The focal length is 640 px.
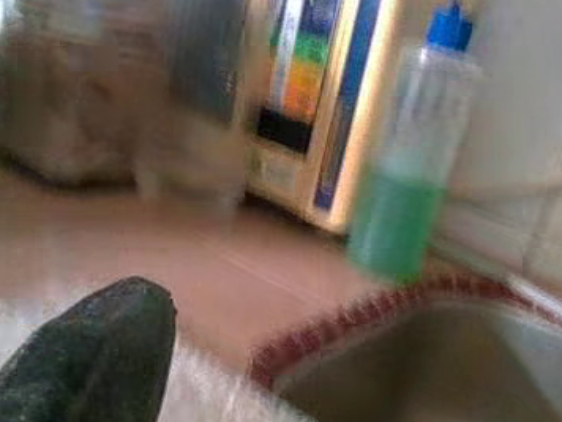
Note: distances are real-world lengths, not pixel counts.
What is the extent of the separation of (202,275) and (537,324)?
0.901ft

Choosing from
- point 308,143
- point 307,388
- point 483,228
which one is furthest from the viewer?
point 483,228

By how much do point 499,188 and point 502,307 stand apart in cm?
12.7

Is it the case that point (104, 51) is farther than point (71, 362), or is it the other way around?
point (104, 51)

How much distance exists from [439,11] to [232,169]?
0.670 ft

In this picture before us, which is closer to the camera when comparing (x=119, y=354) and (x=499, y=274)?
(x=119, y=354)

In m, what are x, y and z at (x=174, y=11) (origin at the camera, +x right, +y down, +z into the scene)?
(-0.080, -0.150, 0.504)

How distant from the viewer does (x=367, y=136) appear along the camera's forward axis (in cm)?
47.4

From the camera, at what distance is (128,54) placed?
0.496 metres

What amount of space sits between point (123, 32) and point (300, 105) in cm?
14.1

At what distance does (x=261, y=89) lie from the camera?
52.6cm

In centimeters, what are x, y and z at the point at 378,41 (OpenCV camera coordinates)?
(7.0, -11.9, 46.1)

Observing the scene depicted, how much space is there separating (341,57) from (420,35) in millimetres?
60

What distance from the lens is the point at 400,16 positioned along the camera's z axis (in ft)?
1.493

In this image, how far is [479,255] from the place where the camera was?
23.36 inches

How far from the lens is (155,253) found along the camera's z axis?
43.0cm

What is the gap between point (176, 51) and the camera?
516mm

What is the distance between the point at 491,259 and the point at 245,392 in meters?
0.385

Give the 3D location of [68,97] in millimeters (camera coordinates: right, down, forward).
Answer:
(-154, -81, 481)

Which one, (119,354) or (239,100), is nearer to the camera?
(119,354)

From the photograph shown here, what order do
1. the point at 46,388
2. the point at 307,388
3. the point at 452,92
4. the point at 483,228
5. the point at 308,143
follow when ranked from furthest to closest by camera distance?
the point at 483,228 > the point at 308,143 > the point at 452,92 > the point at 307,388 > the point at 46,388

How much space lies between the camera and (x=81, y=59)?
47.8cm

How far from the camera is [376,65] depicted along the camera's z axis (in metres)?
0.463
